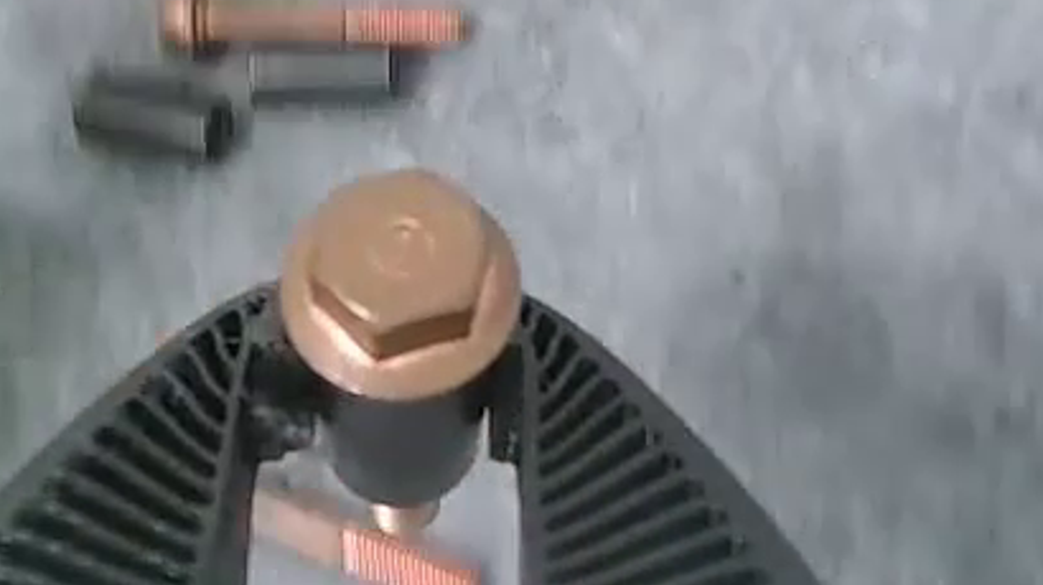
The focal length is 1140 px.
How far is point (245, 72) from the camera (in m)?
0.29
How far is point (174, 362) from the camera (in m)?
0.11
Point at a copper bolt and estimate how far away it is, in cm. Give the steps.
Position in the image: (199, 19)
Endpoints: (161, 20), (464, 20)
Apparent span = 464 - 161 = 303 px
Actual span ≈ 7.5 cm
Depth = focal length · actual span / apparent span = 1140 · 7.5 / 303 = 28.2 cm
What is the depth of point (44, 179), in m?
0.28
